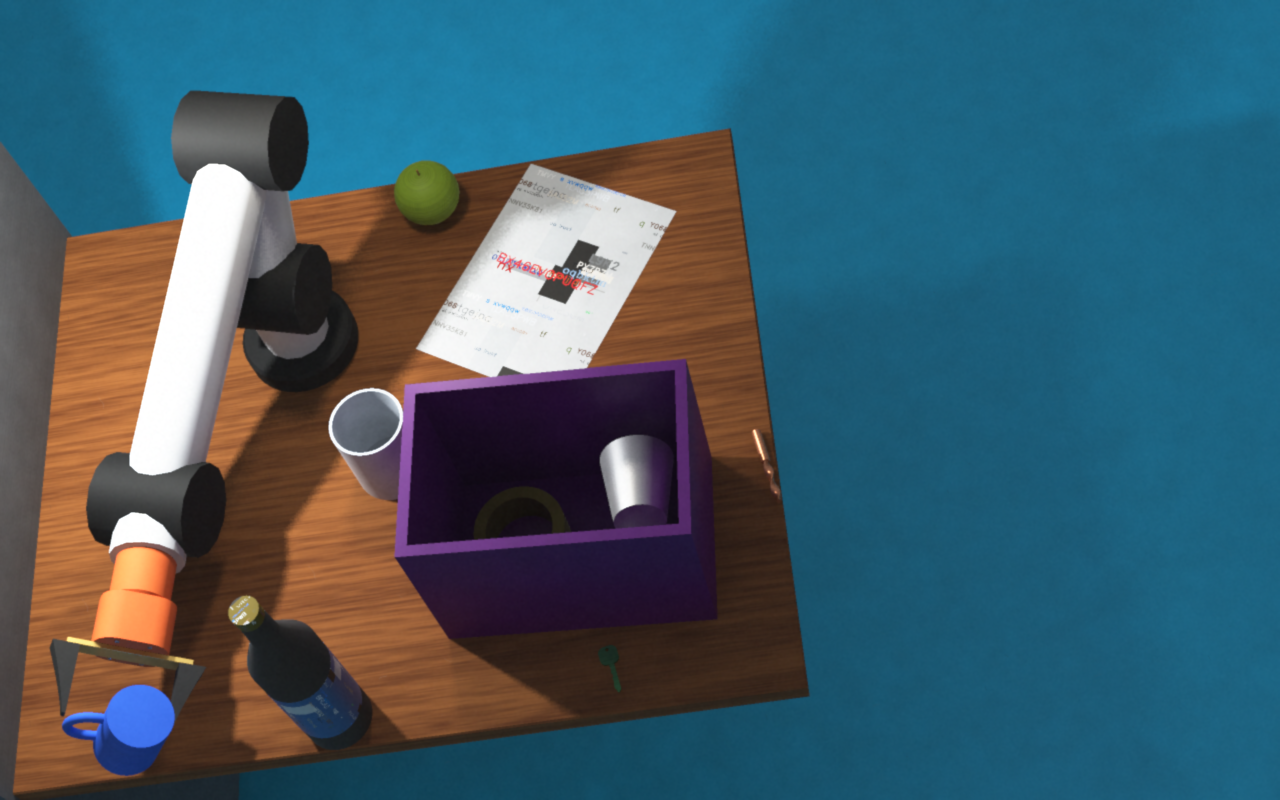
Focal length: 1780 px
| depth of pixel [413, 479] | 1.84 m |
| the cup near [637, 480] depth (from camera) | 1.88 m |
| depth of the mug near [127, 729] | 1.80 m |
